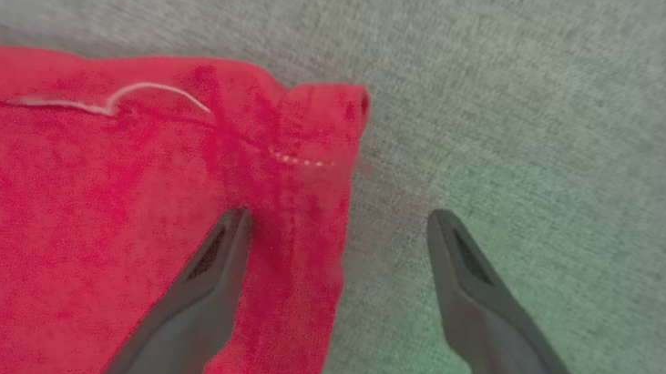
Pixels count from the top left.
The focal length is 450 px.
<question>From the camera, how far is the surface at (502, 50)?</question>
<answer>11.5 cm, roughly.</answer>
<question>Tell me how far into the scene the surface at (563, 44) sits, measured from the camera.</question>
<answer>About 11.6 cm.</answer>
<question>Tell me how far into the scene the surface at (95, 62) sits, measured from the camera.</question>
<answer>Estimated at 10.6 cm.</answer>
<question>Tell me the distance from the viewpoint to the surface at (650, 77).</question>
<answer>Somewhere near 12.0 cm.</answer>
